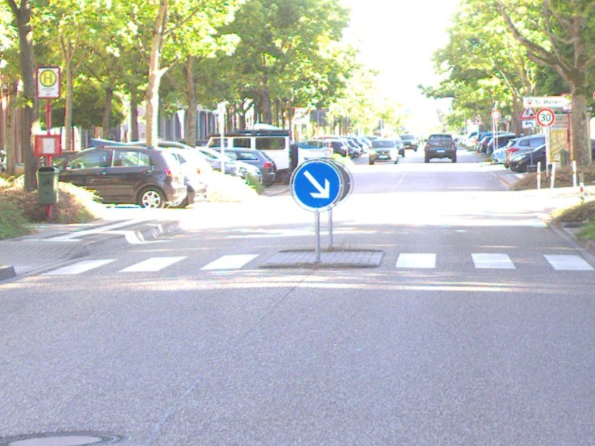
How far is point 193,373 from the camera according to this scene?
15.8 metres

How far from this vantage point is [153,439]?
12.5m

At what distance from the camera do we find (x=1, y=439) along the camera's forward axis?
41.7 feet

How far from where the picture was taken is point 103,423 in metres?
13.2

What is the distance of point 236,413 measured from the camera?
13554mm

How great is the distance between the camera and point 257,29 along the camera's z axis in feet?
254

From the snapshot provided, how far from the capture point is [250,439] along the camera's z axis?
40.7 feet

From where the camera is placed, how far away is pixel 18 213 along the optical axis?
39.8 m
